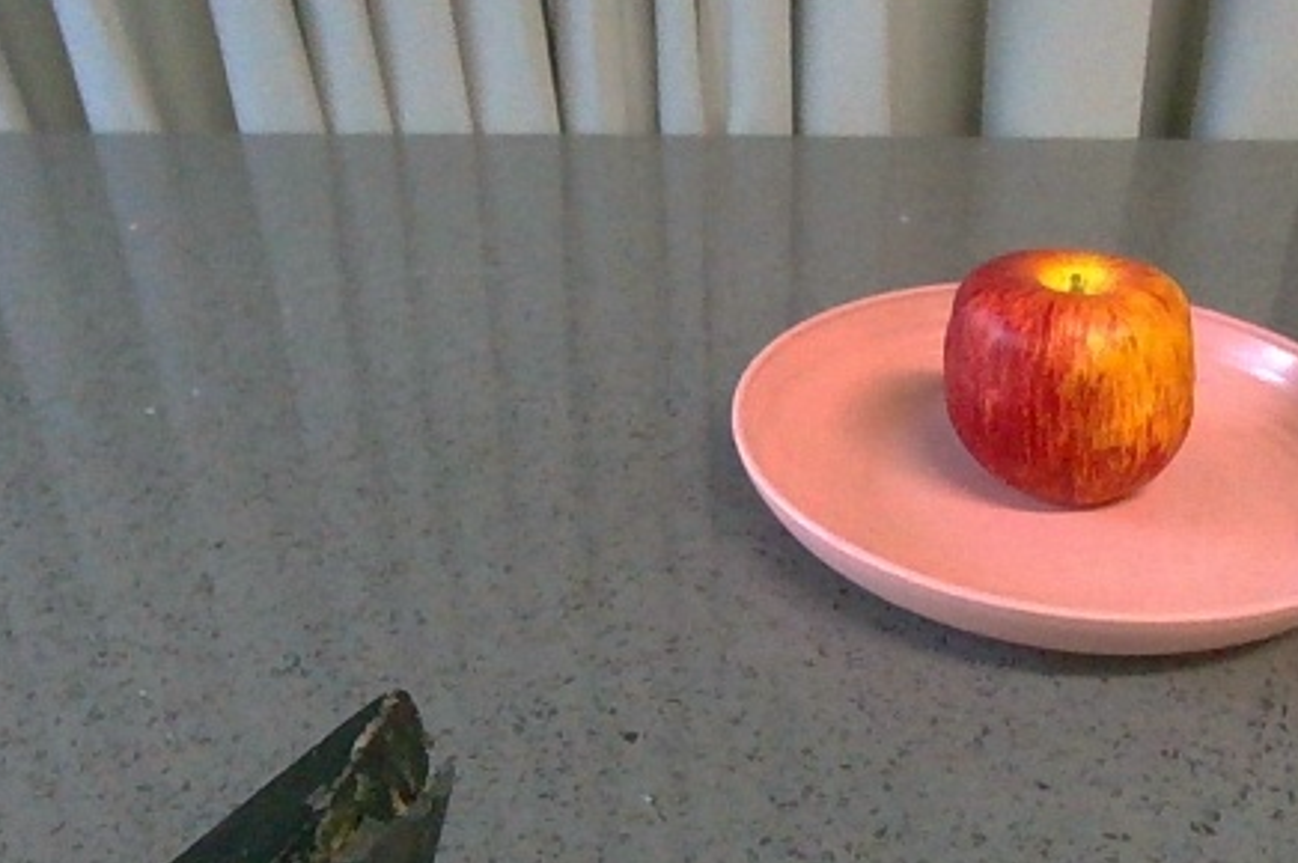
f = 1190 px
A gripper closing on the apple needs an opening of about 7 centimetres.
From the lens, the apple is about 30 centimetres away.
